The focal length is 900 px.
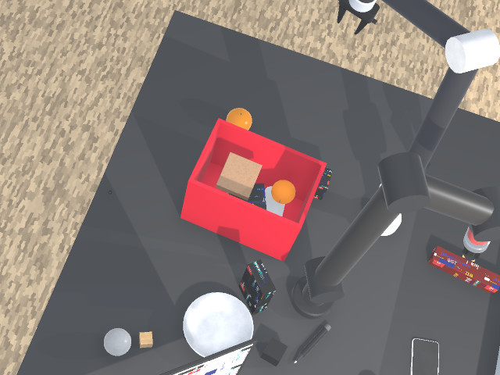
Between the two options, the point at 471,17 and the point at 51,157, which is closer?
the point at 51,157

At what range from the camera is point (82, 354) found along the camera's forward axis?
219.4cm

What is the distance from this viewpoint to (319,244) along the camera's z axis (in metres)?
2.426

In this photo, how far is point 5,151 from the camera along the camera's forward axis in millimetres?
3171

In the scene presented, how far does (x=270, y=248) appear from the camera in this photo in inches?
92.41

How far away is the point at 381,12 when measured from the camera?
371.6 cm

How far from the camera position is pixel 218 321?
228.1 centimetres

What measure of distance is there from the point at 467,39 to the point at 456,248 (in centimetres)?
82.7

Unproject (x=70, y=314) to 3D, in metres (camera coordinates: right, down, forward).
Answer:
(-0.446, 0.316, 2.233)

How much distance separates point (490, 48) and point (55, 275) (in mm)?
1734

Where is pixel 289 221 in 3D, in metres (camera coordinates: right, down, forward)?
(0.097, 0.083, 2.197)

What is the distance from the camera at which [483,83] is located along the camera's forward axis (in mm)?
3639

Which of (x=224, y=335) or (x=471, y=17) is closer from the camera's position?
(x=224, y=335)

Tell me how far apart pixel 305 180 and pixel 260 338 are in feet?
1.416

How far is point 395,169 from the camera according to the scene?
5.670 ft

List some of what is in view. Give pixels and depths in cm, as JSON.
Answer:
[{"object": "ball", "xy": [117, 341], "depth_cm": 215.5}, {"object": "block", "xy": [273, 351], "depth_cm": 222.6}]

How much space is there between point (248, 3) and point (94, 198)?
5.002ft

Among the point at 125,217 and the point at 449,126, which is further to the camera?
the point at 449,126
